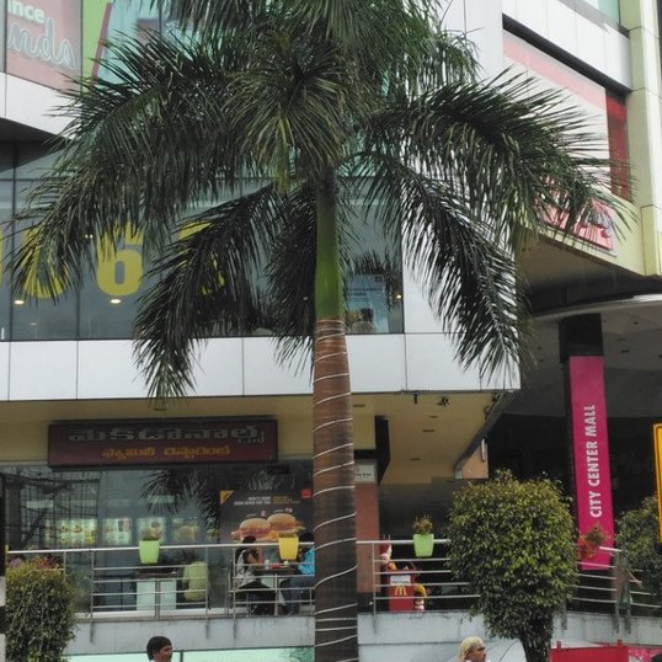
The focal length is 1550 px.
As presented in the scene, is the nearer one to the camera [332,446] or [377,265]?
[332,446]

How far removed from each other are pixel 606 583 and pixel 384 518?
2091 cm

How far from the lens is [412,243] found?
18.0 metres

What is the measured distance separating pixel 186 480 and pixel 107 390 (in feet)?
9.72

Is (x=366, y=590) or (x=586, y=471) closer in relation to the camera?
(x=366, y=590)

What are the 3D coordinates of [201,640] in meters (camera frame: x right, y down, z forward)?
(-1.91, 4.56, 23.00)

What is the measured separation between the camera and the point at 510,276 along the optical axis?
56.8 ft

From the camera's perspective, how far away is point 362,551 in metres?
27.1

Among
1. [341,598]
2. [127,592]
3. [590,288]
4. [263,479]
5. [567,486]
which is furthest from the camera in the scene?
[567,486]

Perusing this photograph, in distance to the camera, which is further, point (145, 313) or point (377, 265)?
point (377, 265)

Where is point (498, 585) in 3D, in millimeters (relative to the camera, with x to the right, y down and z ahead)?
(2118, 3198, 19476)

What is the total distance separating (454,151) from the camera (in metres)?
16.4

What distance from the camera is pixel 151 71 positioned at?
16.3 meters

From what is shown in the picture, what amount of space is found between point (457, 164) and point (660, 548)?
8.12 metres

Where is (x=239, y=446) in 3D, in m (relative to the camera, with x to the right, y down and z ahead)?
(-1.66, 2.09, 28.32)

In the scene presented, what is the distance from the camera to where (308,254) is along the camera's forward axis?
17.9 metres

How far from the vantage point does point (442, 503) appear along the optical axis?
4522cm

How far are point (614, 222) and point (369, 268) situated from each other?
5.92m

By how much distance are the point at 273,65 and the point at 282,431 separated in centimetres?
1425

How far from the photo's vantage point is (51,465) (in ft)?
93.1

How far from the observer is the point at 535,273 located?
1302 inches

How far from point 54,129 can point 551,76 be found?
1039 centimetres

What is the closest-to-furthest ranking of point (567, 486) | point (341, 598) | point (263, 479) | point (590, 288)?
point (341, 598) < point (263, 479) < point (590, 288) < point (567, 486)
